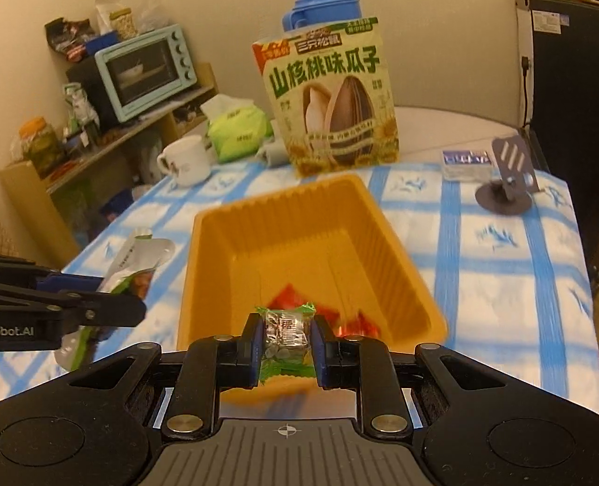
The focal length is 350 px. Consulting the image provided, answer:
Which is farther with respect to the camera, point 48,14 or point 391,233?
point 48,14

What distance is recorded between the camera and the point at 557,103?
2.076ft

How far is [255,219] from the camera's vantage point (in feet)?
1.467

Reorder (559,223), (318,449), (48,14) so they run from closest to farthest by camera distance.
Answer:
(318,449), (559,223), (48,14)

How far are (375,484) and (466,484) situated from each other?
1.4 cm

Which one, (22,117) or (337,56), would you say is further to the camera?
(22,117)

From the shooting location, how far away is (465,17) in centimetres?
84.2

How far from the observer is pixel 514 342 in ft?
0.901

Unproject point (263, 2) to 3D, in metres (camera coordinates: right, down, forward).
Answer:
(-0.127, -0.912, 1.086)

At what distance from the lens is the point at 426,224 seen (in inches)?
17.15

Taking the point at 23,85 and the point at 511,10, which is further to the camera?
the point at 23,85

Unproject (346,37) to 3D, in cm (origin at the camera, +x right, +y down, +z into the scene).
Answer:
(7.2, -30.3, 44.9)

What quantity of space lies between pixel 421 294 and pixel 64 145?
1256mm

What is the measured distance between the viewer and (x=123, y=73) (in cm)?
107.8

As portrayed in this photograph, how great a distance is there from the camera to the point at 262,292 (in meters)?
0.400

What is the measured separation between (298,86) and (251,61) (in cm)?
95.0

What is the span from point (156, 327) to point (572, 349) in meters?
0.457

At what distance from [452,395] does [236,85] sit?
60.55 inches

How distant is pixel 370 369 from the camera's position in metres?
0.079

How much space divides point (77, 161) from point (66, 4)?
32.97 inches

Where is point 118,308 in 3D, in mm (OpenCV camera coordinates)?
(-90, 33, 155)

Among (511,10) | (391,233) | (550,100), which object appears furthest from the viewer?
(511,10)

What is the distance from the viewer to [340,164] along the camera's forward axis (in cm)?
58.7
